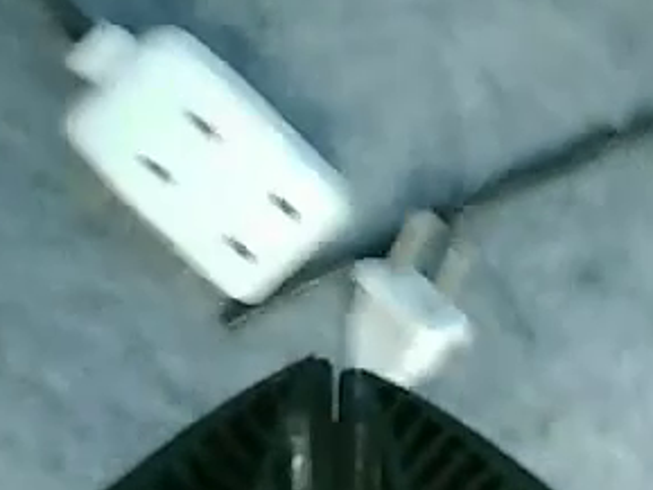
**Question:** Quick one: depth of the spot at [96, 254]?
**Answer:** The camera is 21.9 centimeters from the spot at [96, 254].

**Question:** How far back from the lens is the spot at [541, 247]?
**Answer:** 21.4 centimeters.

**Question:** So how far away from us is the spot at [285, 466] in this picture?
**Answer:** Approximately 11.6 centimeters.

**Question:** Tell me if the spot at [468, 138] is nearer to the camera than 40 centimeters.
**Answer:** Yes

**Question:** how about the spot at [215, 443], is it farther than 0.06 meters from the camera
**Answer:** Yes

